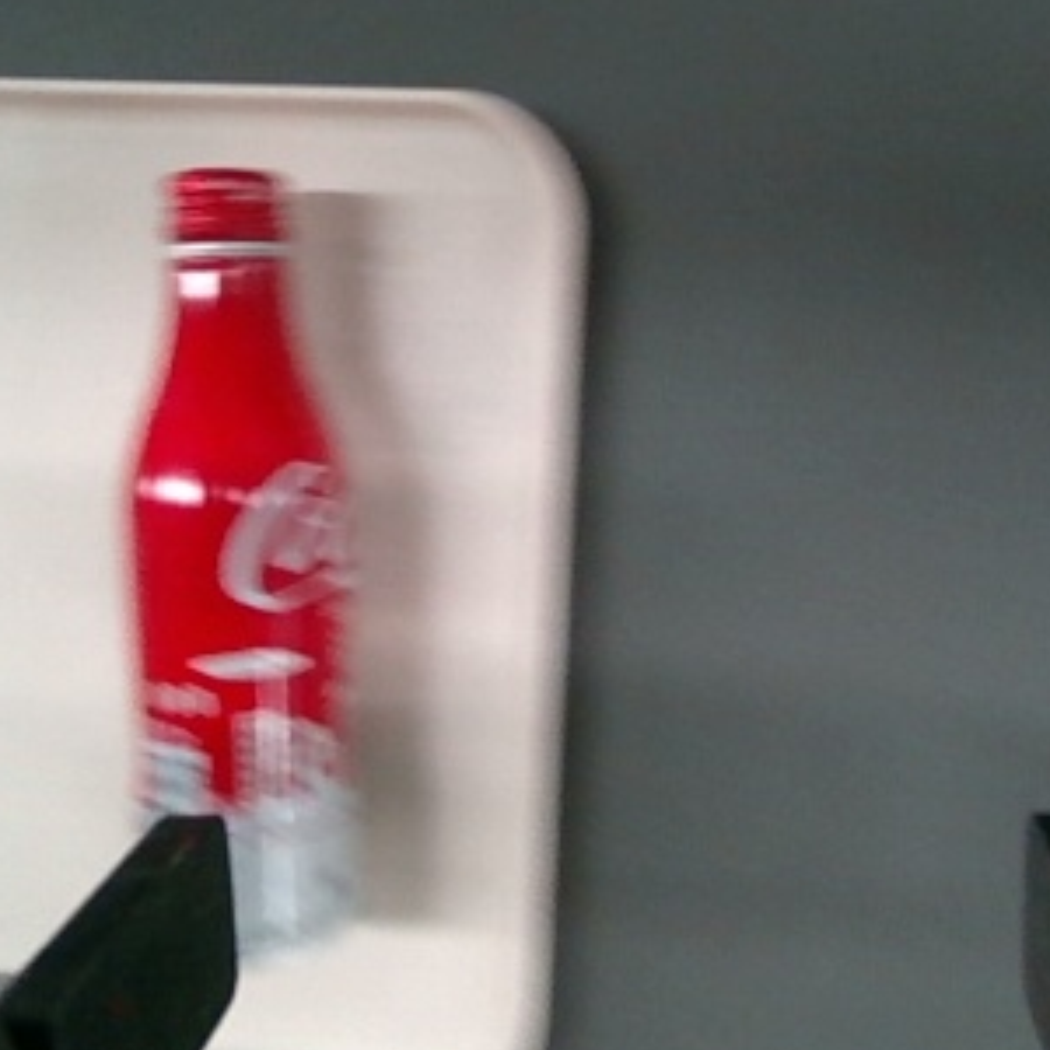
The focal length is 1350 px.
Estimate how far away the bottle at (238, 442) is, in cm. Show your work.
True size ≈ 18.4 cm
Opposite edges: (231, 168), (252, 948)
Size in pixels = √((252 − 231)² + (948 − 168)²) = 780 px
Distance from the camera = focal length × true size ÷ size in pixels = 1350 × 18.4 ÷ 780 = 31.8 cm
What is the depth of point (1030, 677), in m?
0.33
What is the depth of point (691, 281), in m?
0.34
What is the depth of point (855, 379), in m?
0.34
